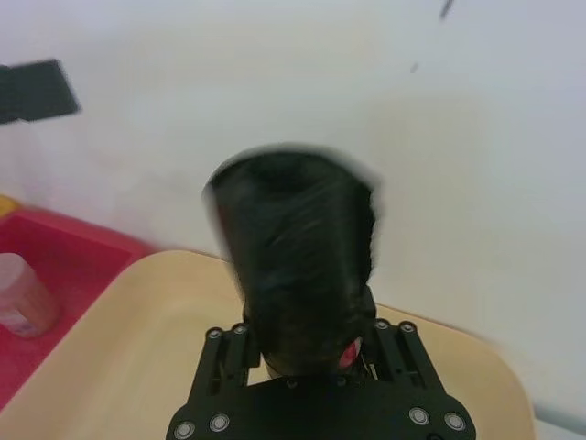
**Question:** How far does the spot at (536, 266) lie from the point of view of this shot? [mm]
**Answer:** 228 millimetres

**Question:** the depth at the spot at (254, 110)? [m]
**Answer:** 0.225 metres

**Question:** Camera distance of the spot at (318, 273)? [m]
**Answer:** 0.093 metres

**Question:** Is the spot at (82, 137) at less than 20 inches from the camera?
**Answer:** Yes

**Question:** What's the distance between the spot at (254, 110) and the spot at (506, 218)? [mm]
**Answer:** 166 millimetres

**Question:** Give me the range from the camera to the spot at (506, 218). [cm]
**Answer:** 21.2 centimetres

